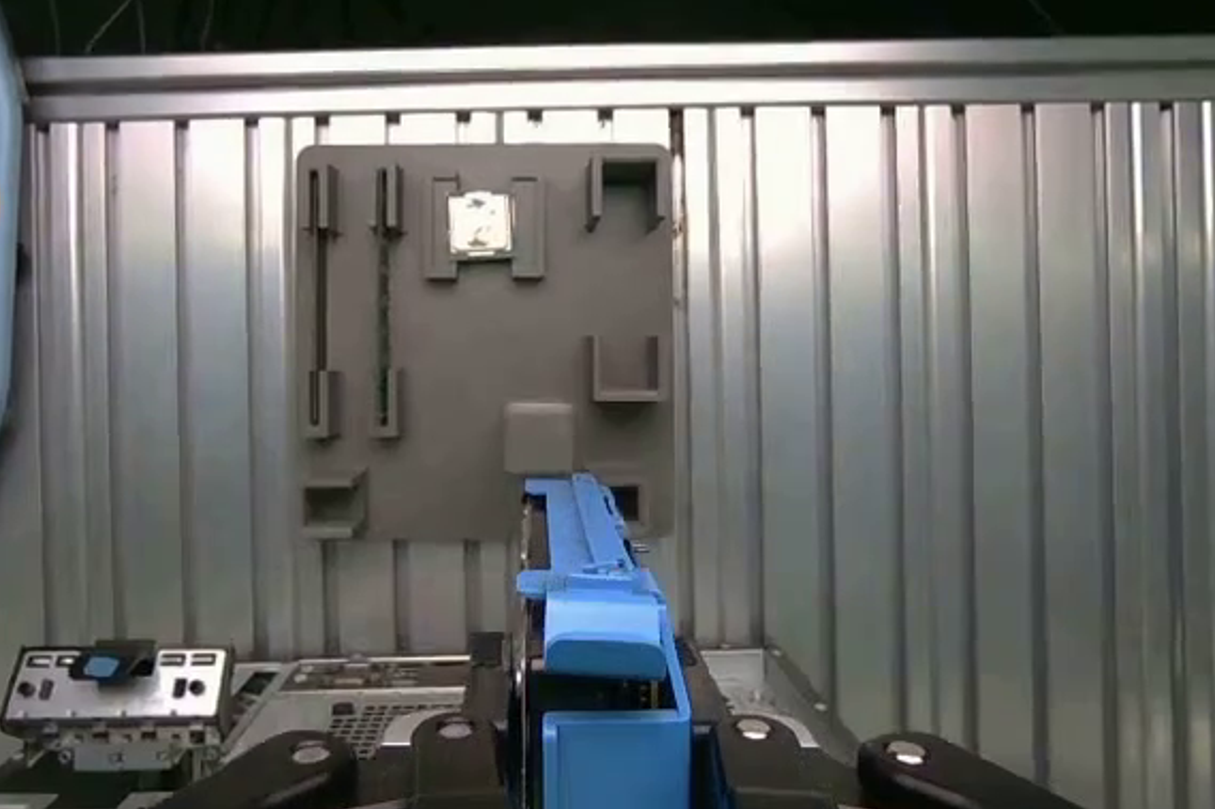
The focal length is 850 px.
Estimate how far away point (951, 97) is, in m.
0.47
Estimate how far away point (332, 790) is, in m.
0.10
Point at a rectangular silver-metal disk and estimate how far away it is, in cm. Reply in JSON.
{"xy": [581, 556], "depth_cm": 17.3}
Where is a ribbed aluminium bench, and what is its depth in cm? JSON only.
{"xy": [968, 462], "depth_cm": 47.5}
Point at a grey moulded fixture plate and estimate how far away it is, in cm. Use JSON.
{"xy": [494, 357], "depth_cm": 46.5}
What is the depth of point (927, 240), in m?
0.48
